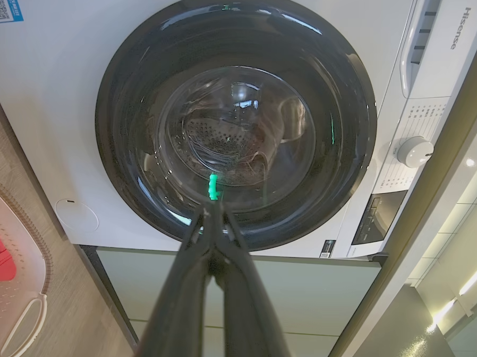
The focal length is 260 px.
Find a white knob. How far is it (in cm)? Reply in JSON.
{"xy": [415, 151], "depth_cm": 41.9}
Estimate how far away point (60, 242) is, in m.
0.703
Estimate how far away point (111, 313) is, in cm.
99.4
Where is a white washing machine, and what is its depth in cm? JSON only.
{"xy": [275, 95], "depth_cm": 42.6}
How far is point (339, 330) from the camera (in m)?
0.824
